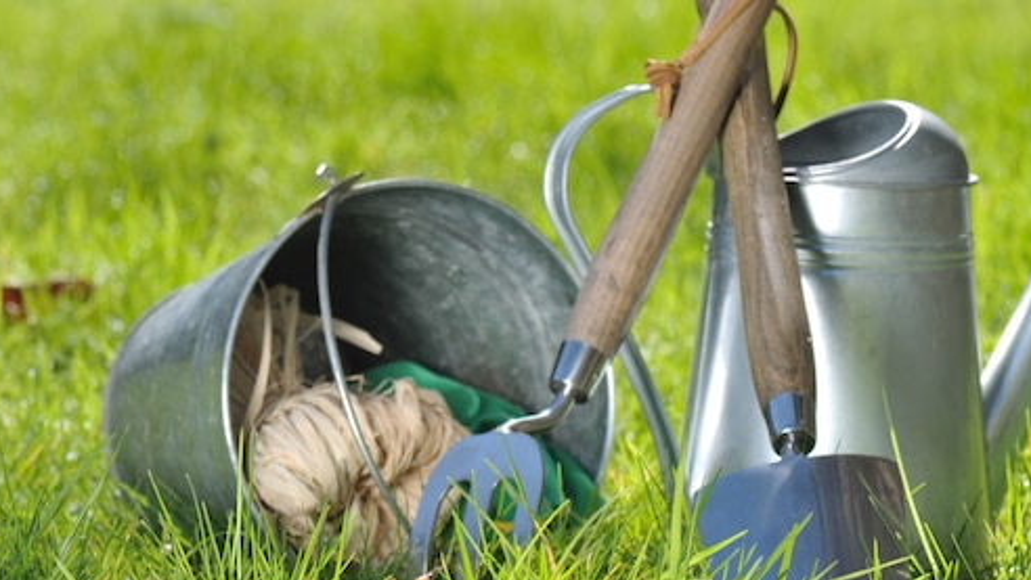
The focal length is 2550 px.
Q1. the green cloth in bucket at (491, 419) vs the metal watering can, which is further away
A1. The green cloth in bucket

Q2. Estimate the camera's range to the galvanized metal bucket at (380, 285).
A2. 1.40 metres

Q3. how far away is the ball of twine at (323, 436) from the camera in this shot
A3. 1.25 metres

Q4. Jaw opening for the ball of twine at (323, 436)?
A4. 0.10 metres

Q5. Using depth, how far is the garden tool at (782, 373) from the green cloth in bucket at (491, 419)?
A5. 0.26 metres

